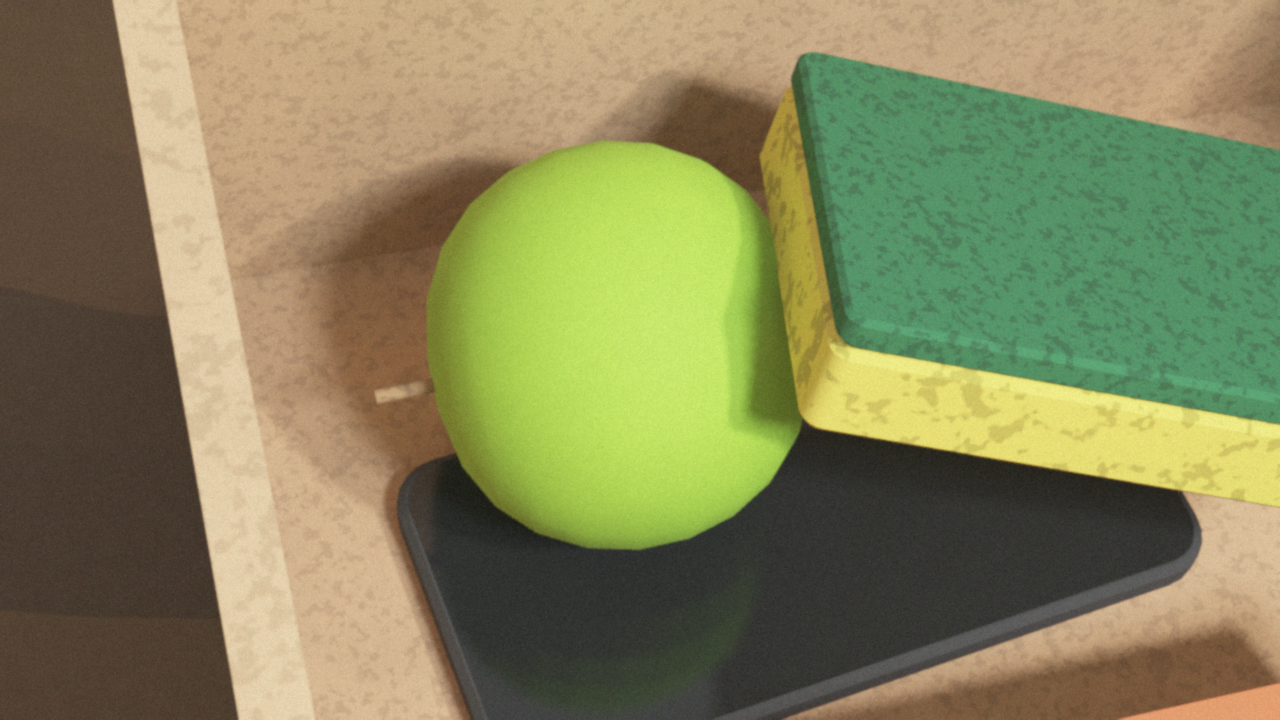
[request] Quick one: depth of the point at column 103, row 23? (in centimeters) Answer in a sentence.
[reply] The depth is 48.2 centimetres.
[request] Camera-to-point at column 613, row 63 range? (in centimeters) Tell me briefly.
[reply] Looks like 41.8 centimetres.
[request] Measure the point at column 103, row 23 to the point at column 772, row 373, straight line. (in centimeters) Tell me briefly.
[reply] Somewhere around 19.3 centimetres.
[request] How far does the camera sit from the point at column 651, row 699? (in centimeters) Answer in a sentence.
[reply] The camera is 39.6 centimetres from the point at column 651, row 699.
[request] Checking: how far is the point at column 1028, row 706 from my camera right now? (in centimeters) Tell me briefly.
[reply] About 40.9 centimetres.
